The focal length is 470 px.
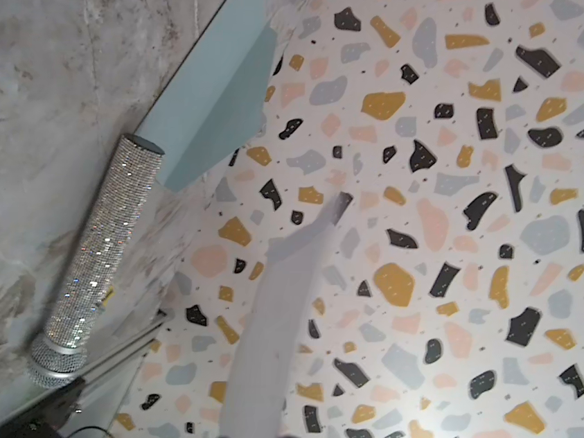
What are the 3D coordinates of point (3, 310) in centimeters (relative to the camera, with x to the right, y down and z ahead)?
(-23.1, 6.8, 35.9)

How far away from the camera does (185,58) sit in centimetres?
41.1

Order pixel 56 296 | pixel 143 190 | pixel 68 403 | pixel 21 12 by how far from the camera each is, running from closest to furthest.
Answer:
pixel 21 12 → pixel 143 190 → pixel 56 296 → pixel 68 403

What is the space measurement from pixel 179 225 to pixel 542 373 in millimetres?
552

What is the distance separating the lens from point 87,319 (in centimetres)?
40.7

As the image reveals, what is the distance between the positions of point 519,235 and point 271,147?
375mm

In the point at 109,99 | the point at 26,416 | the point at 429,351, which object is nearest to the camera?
the point at 109,99

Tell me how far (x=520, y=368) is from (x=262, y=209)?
43.2cm

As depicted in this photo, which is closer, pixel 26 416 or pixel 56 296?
pixel 56 296

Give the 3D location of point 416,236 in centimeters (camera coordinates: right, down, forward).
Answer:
(17.9, 2.4, 70.4)

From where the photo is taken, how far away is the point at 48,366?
40.3 centimetres

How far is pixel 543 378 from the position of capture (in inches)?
27.73

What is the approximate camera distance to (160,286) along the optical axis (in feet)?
2.23

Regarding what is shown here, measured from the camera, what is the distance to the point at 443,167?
0.68 metres

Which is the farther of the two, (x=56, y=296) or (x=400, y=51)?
(x=400, y=51)

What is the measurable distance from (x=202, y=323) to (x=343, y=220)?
0.925 feet

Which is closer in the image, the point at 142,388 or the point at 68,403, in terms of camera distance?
the point at 68,403

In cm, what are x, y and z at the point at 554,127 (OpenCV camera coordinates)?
(35.3, -11.7, 65.5)

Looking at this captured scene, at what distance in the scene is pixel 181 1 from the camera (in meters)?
0.36

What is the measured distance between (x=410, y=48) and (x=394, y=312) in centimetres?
36.3

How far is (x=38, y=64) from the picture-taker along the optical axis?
0.26m

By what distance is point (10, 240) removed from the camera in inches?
12.69

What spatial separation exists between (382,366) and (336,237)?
0.652ft
